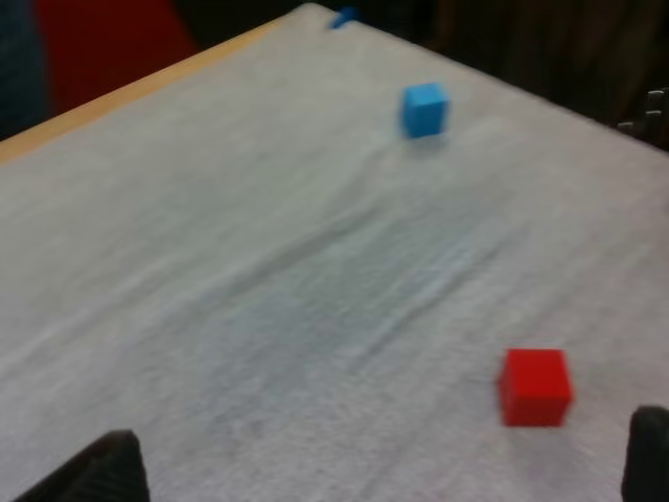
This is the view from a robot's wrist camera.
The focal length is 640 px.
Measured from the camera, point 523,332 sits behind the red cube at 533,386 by 3.2 inches.
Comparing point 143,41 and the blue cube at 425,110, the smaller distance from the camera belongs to the blue cube at 425,110.
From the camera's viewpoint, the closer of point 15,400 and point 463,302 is point 15,400.
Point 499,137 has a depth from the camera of 26.7 inches.
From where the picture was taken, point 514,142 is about 26.5 inches away.
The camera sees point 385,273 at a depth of 20.6 inches.
